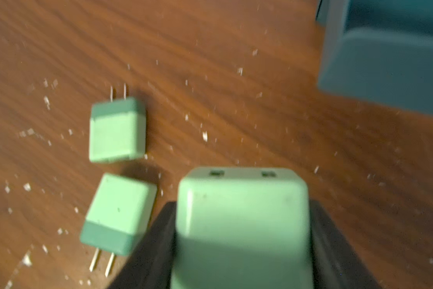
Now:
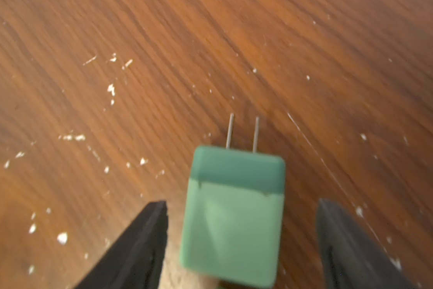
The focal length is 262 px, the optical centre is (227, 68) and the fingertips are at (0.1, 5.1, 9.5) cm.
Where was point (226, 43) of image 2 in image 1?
[111, 57]
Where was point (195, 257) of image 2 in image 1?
[95, 153]
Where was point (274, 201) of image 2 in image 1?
[131, 115]
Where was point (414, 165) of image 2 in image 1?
[210, 87]
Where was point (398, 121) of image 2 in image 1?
[202, 70]
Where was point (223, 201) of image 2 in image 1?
[107, 124]
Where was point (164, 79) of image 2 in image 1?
[79, 85]
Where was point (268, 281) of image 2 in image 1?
[132, 150]
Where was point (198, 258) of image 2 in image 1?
[96, 152]
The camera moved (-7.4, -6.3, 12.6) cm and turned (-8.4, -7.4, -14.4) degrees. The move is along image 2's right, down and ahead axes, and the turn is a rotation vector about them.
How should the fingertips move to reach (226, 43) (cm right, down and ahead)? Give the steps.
Match in image 1: (111, 57)
Lens distortion: small
Corrected for the turn = (111, 57) rotated by (8.4, 7.4, 14.4) degrees = (158, -4)
Shift in x = 158 - 226 = -68 px
Pixels from centre = 158 - 227 = -69 px
Depth = (focal length * move right - pixels from centre * move ahead) / shift = (262 * (-7.4) - (-69) * 12.6) / (-68) = (-1938.8 - (-869.4)) / (-68) = -1069.4 / (-68) = 15.7 cm
Right of the camera = (x - centre x) * depth / focal length = (226 - 227) * 15.7 / 262 = -0.1 cm
Down from the camera = (y - centre y) * depth / focal length = (43 - 68) * 15.7 / 262 = -1.5 cm
From the fingertips = (right, down, depth) - fingertips = (-0.1, -1.5, 15.7) - (0.1, 5.1, 9.5) = (-0.2, -6.6, 6.2) cm
Would closing now pinch that exact spot? no
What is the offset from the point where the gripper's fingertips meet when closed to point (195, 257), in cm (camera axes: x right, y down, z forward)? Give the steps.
Match in image 1: (95, 153)
Lens distortion: small
Corrected for the turn = (95, 153) rotated by (8.4, 7.4, 14.4) degrees = (127, 81)
Shift in y = 81 - 257 = -176 px
Pixels from centre = 81 - 68 = 13 px
Depth = (focal length * move down - pixels from centre * move ahead) / shift = (262 * (-6.3) - 13 * 12.6) / (-176) = (-1650.6 - 163.8) / (-176) = -1814.4 / (-176) = 10.3 cm
Right of the camera: about -1.3 cm
Down from the camera: about 7.0 cm
From the fingertips = (right, down, depth) - fingertips = (-1.3, 7.0, 10.3) - (0.1, 5.1, 9.5) = (-1.4, 1.9, 0.8) cm
Would closing now pinch that exact spot? no
